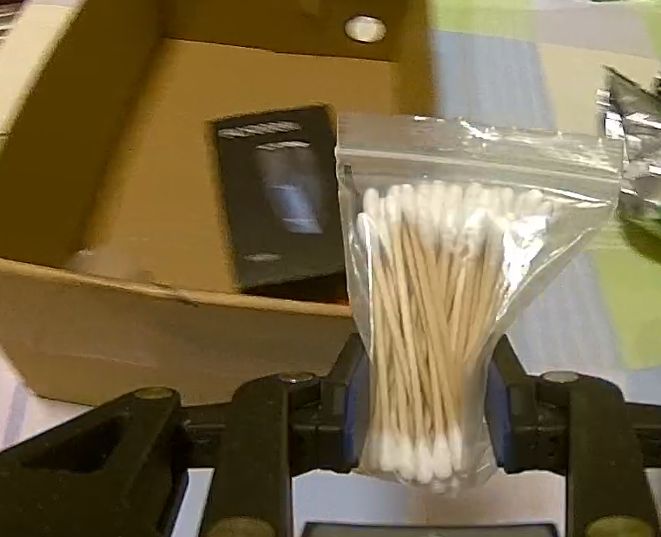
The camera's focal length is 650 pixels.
Prompt: How much deeper does pixel (93, 10) sit in the image than the open cardboard box at pixel (102, 320)? A rough figure will do.
Response: I'd say 107mm.

Prompt: How far is the black flat package at pixel (280, 207) from pixel (484, 55)? A rough figure will do.
Response: Around 308mm, point to point.

Prompt: What's the distance between the open cardboard box at pixel (102, 320) and pixel (122, 442)? A rough figure will do.
Response: Somewhere around 187mm.

Prompt: What's the spatial distance between pixel (637, 43) and pixel (483, 367)? A rough figure will do.
Response: About 609mm.

Prompt: What depth does the camera see the black flat package at pixel (280, 207) at? A rough figure will do.
Response: Maybe 358mm.

Prompt: What's the depth to pixel (329, 358)? A rough figure will do.
Response: About 268mm from the camera.

Prompt: What is the depth value of pixel (637, 43)? A rough figure will do.
Response: It's about 602mm away.

